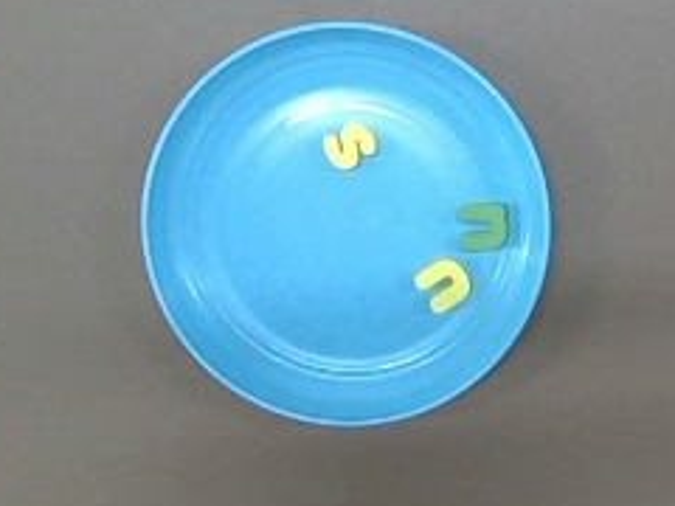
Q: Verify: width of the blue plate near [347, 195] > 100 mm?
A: Yes.
